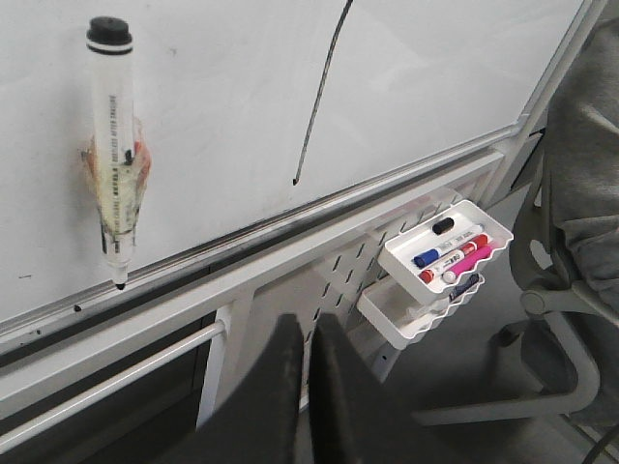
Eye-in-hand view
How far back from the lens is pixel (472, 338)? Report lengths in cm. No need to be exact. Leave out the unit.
149
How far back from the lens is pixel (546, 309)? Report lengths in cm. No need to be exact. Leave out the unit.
78
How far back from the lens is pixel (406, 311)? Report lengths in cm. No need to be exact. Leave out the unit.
63
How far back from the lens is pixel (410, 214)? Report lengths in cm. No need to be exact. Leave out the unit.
57
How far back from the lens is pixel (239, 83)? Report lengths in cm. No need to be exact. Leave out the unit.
25
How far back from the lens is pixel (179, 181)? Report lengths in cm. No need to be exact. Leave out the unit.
26
